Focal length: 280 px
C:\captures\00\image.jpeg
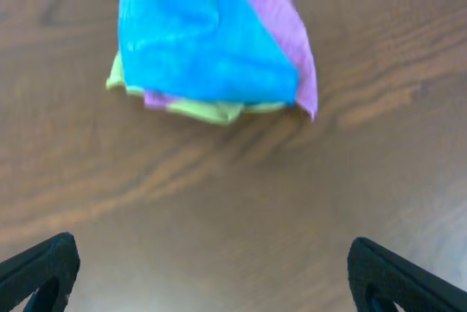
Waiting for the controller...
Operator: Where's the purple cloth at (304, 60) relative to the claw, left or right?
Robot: right
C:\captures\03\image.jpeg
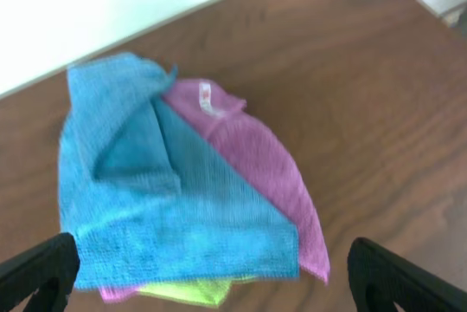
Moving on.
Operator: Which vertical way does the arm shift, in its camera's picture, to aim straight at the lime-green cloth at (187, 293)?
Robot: down
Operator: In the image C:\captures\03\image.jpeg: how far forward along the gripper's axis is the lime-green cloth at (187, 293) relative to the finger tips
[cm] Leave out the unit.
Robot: 9.0
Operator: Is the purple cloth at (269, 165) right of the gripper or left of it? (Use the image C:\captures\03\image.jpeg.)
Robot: right
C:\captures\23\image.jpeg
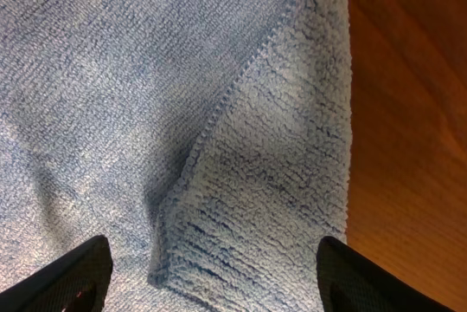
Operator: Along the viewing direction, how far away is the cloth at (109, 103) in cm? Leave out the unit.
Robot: 11.7
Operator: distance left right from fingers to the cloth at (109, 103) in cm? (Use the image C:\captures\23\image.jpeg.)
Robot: left: 4.2
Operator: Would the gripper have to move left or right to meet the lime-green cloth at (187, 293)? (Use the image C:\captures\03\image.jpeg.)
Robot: left
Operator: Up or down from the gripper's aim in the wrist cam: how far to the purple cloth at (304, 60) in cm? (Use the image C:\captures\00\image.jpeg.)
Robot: up: 3.9
